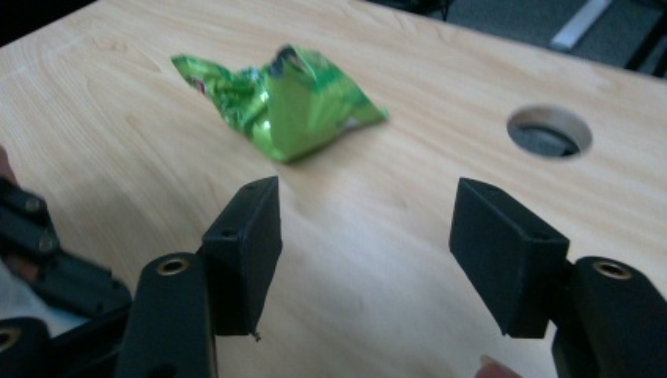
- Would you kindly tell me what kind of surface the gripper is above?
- The gripper is above a light-coloured table or desk with a round hole in it.
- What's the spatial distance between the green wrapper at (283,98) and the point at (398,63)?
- About 143 millimetres
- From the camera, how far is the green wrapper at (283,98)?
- About 185 millimetres
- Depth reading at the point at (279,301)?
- About 179 millimetres
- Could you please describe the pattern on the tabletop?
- The tabletop has a light wood-grain pattern.
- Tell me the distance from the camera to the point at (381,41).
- About 310 millimetres
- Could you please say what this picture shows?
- The picture shows the black jaws of an open gripper in front of a shiny, crumpled green packet lying on a light table with a round hole.
